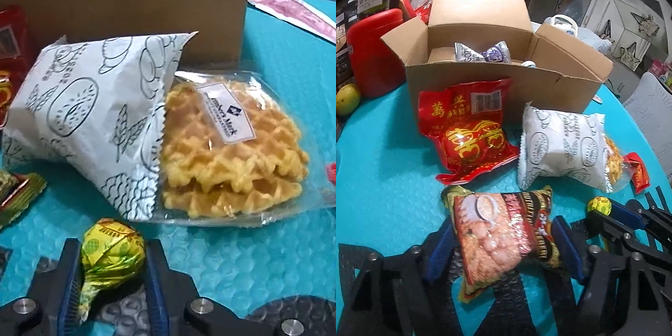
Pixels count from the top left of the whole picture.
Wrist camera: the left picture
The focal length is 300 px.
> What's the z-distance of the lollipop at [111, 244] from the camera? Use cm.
About 11.0 cm
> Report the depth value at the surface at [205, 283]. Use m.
About 0.123 m
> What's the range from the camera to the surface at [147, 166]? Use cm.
About 12.1 cm
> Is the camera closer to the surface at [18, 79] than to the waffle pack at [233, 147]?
No
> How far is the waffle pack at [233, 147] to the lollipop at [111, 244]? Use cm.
About 6.7 cm
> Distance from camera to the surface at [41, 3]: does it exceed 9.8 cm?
Yes
